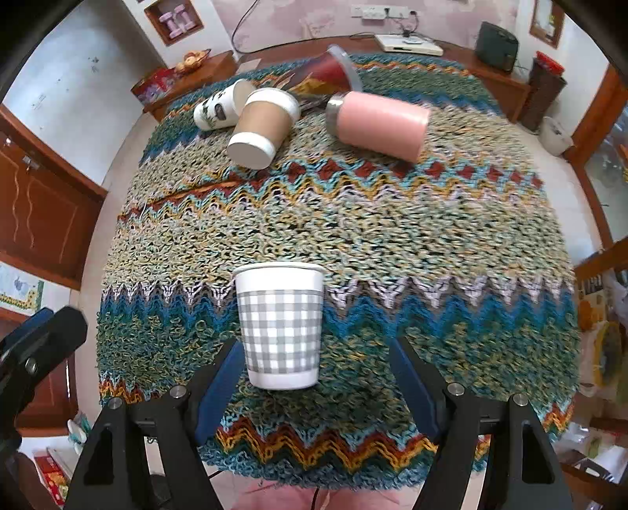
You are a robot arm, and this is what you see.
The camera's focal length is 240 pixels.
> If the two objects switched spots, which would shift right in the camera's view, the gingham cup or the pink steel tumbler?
the gingham cup
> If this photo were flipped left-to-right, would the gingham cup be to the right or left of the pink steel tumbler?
right
